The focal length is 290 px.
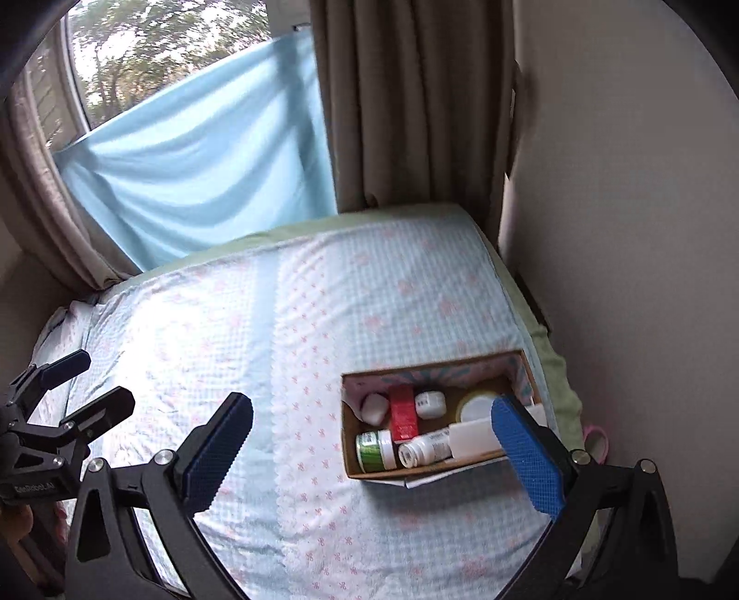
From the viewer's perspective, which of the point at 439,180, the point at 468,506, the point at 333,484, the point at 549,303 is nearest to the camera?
the point at 468,506

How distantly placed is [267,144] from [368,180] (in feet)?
1.320

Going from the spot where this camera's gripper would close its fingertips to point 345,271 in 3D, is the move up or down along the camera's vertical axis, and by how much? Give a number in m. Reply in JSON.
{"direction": "up", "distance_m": 0.149}

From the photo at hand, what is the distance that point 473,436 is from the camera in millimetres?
383

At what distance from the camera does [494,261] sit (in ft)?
2.259

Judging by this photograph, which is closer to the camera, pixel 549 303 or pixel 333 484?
pixel 333 484

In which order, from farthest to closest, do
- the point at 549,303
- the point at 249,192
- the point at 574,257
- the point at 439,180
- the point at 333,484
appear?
the point at 249,192 > the point at 439,180 > the point at 549,303 > the point at 574,257 > the point at 333,484

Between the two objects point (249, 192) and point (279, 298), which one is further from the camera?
point (249, 192)

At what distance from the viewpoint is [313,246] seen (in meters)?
0.786

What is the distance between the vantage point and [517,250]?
0.861 metres

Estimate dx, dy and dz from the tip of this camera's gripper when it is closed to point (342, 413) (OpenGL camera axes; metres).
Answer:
(-0.043, -0.116, -0.289)

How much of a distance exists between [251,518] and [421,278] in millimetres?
652

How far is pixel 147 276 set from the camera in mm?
846

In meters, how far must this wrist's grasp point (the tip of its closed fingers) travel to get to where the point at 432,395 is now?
0.359

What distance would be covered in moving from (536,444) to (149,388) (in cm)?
83.6

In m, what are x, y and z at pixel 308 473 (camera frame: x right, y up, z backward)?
(-0.112, -0.291, -0.453)

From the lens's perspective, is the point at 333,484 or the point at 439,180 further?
the point at 439,180

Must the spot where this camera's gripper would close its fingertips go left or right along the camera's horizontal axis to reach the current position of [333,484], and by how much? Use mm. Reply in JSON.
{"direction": "left", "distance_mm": 65}

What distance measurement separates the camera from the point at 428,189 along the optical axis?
2.878 ft

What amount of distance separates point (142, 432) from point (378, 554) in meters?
0.622

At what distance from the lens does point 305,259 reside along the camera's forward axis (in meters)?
0.764

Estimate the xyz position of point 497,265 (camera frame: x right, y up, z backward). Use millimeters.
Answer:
(332, 130, -679)

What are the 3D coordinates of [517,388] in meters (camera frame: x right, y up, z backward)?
(0.270, -0.135, -0.457)

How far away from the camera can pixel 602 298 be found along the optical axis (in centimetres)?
48.7

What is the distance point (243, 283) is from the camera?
0.745m

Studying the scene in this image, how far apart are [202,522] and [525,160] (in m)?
1.220

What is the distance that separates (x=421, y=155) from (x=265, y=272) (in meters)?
0.592
